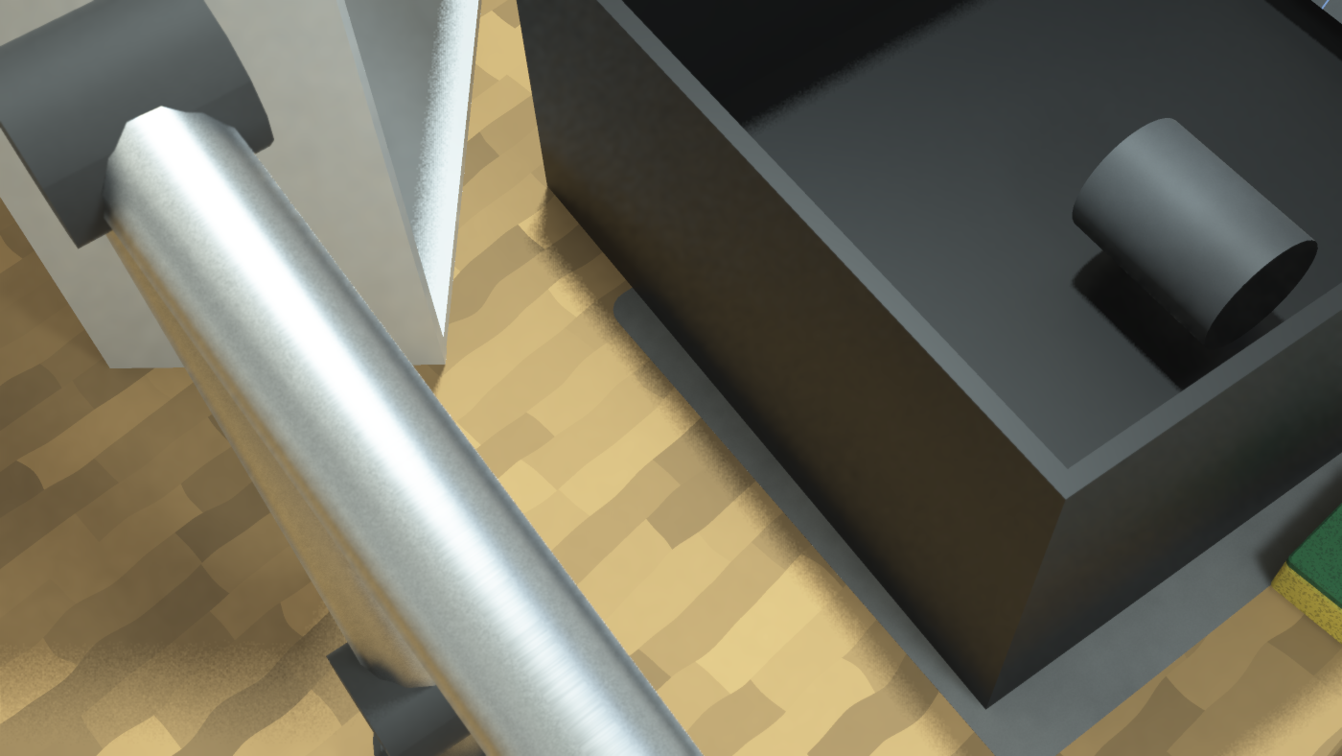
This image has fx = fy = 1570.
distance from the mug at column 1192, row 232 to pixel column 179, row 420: 0.547 m
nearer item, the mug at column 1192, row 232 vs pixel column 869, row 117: The mug at column 1192, row 232
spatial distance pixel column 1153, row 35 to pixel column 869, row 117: 0.191 m
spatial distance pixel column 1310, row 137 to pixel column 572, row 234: 0.442 m
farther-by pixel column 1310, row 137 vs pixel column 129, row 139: 0.487 m
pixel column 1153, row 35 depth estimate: 0.980 m
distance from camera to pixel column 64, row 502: 0.837 m
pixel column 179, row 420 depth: 0.862 m
